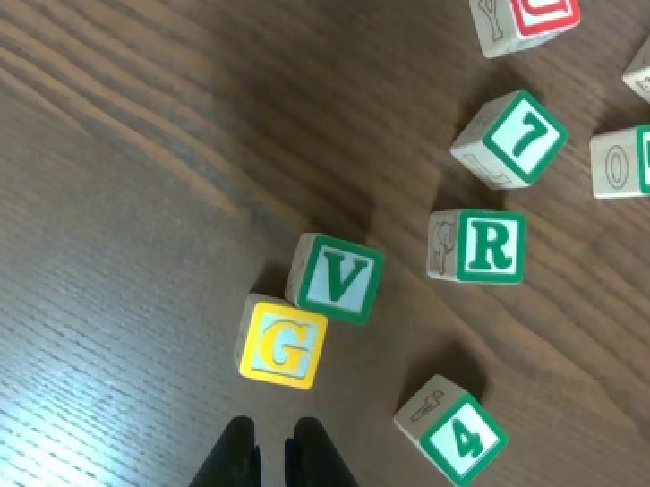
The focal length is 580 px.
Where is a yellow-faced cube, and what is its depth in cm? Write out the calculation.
Location: (283, 332)
Endpoints: (239, 333), (319, 353)
Size in the image = sqrt((319 - 239)^2 + (353 - 333)^2) = 82 px
Real size ≈ 3.3 cm
Depth = focal length * real size / size in the image = 580 * 3.3 / 82 = 23.3 cm
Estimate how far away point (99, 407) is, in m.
0.251
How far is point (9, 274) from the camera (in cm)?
24.4
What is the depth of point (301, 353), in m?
0.231
